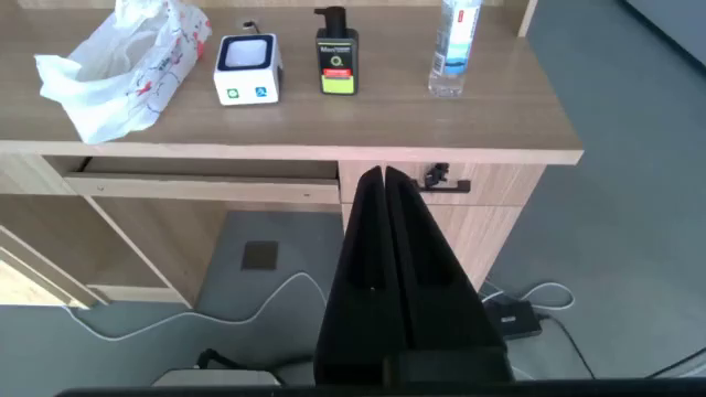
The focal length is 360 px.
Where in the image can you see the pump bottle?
[335,66]

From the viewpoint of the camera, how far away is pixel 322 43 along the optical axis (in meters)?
0.512

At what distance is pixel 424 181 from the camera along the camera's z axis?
54.7 cm
